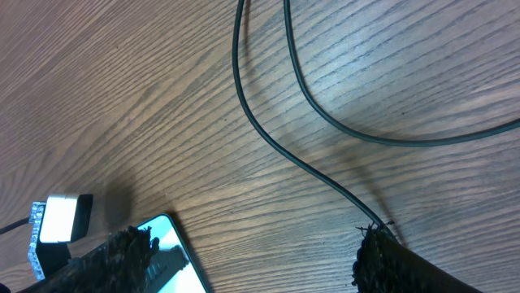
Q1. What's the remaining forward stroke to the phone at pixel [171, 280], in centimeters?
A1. 12.1 cm.

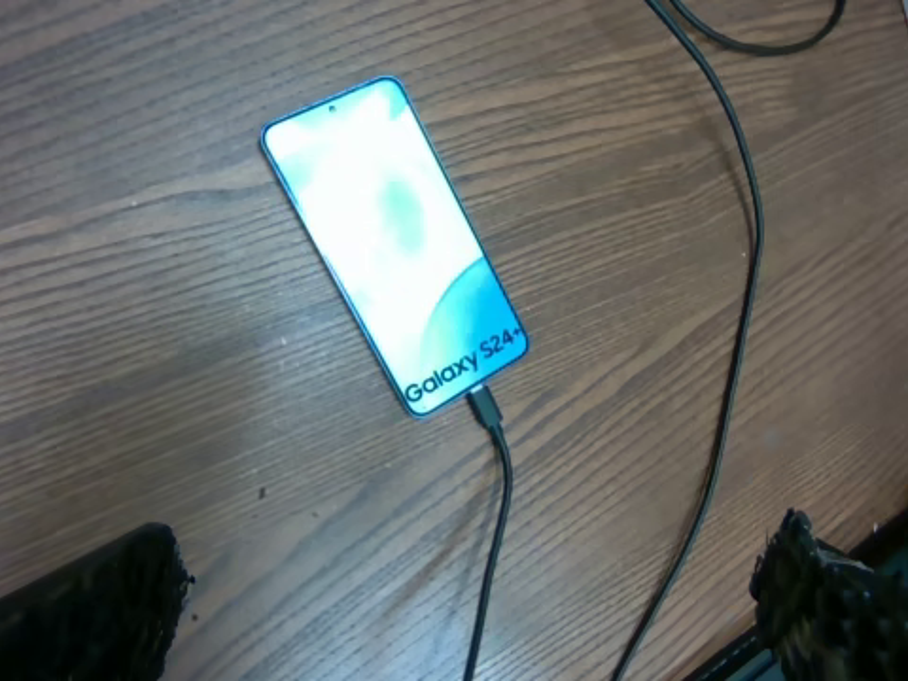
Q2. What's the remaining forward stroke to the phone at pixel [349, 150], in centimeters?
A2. 23.3 cm.

